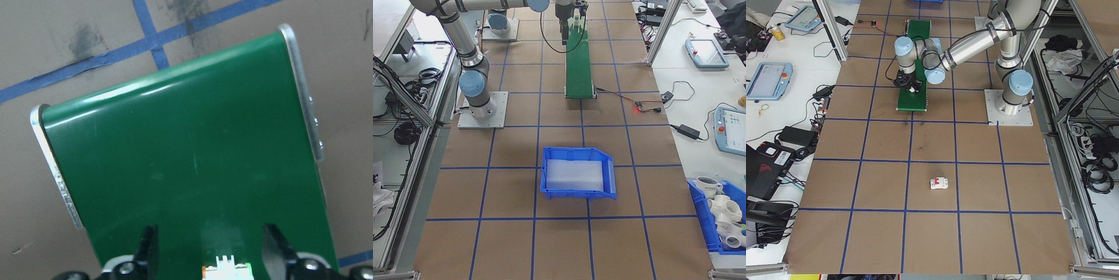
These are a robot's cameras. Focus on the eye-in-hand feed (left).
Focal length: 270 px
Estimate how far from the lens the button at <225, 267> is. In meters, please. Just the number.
0.172

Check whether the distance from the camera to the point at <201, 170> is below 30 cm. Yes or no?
yes

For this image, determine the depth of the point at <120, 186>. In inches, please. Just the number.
6.6

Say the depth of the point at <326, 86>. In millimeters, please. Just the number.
221

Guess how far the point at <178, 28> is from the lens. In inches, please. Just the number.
8.5

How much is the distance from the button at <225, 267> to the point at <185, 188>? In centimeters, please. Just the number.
5.8

